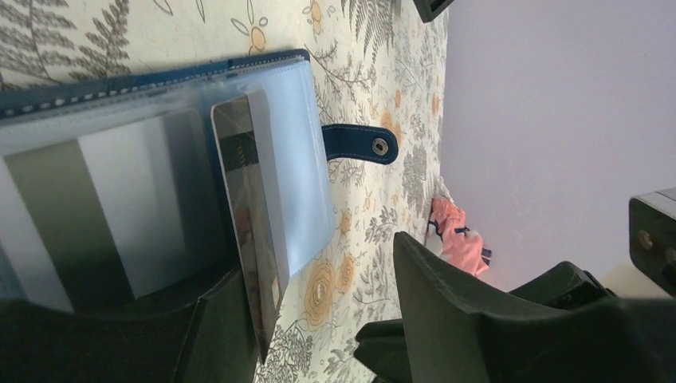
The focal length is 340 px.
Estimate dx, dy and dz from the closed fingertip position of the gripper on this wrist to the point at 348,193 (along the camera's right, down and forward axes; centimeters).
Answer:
(0.9, -2.0, 9.9)

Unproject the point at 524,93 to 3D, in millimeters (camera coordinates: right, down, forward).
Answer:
(357, -195, 656)

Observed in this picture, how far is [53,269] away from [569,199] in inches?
28.54

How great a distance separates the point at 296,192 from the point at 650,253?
17.2 centimetres

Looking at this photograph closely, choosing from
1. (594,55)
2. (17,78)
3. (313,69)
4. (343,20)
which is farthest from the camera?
(594,55)

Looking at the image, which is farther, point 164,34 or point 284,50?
point 284,50

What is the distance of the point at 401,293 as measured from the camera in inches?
5.05

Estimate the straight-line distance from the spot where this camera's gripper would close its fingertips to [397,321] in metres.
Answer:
0.071

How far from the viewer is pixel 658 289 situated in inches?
6.39

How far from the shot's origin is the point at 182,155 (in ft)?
0.339

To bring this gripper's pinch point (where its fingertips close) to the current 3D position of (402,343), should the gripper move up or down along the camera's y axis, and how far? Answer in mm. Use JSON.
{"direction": "down", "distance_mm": 56}

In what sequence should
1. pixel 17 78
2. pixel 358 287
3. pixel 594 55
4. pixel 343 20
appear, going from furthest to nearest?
pixel 594 55 > pixel 358 287 > pixel 343 20 > pixel 17 78

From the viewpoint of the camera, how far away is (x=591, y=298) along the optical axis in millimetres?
170

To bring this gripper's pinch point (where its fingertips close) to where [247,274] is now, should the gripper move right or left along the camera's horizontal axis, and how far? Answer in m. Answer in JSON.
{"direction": "left", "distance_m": 0.026}

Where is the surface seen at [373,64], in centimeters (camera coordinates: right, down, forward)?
(2.8, -10.8, 28.2)

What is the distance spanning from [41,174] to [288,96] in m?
0.091

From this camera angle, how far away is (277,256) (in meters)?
0.142

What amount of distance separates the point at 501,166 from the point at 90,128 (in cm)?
69.6

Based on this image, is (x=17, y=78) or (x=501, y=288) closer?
(x=17, y=78)

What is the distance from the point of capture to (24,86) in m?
0.074

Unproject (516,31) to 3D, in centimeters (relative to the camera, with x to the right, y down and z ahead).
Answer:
(34.9, -32.2, 66.9)

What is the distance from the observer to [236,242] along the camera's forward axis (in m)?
0.114

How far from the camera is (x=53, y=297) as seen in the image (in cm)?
7.5

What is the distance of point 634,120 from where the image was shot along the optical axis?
585mm

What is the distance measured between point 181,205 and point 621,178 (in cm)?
72.4

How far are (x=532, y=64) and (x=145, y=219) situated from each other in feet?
2.458

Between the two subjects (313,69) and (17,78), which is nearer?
(17,78)
